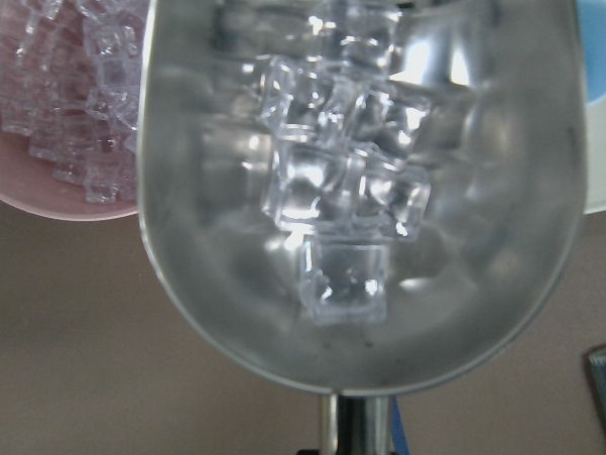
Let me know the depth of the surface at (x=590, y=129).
352 millimeters
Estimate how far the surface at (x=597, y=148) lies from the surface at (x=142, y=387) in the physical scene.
387 millimeters
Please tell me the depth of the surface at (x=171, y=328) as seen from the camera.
351 millimeters
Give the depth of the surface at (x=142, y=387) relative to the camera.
349 millimeters
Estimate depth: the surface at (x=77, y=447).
347 millimeters
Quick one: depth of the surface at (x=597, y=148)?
350 millimeters
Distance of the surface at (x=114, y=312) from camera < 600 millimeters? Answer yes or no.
yes
